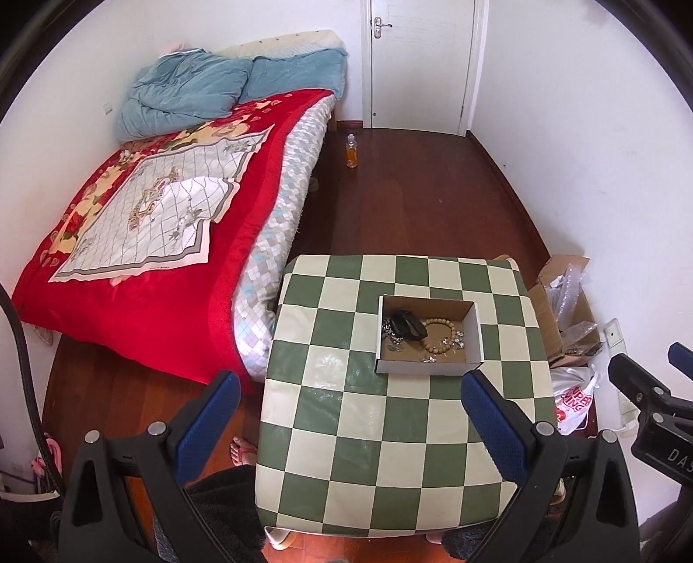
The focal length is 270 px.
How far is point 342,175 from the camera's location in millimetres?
1555

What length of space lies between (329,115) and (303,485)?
155.3 cm

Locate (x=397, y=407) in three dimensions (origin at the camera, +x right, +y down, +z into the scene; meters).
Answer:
(0.084, 0.206, 0.403)

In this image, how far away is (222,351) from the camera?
19.51 inches

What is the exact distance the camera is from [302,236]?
1246 millimetres

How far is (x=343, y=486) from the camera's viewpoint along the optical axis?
0.327m

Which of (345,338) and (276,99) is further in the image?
(276,99)

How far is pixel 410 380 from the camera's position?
42.9 centimetres

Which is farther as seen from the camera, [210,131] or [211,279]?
[210,131]

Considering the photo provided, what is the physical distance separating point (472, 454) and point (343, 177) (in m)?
1.525

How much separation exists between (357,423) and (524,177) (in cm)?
155.9

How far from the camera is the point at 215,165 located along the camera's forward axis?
82.4 cm

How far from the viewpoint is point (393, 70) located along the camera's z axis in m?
1.569

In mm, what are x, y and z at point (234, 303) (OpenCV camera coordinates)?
(-221, 42, 495)

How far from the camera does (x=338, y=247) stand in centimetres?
119.8

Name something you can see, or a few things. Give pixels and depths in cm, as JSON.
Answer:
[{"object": "checkered table", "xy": [347, 456], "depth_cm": 35.7}]

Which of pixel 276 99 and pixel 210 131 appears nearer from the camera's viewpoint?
pixel 210 131

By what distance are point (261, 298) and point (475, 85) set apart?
2269 mm
